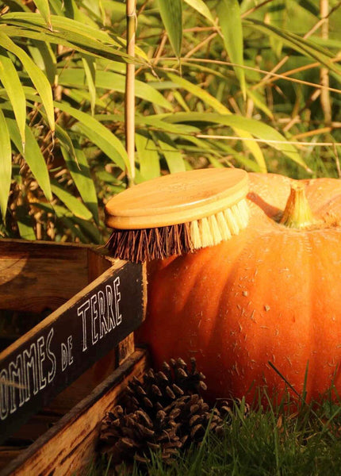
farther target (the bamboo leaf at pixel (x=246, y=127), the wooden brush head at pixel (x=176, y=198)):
bamboo leaf
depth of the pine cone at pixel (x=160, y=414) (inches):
37
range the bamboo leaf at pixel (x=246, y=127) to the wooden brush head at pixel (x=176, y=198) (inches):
10
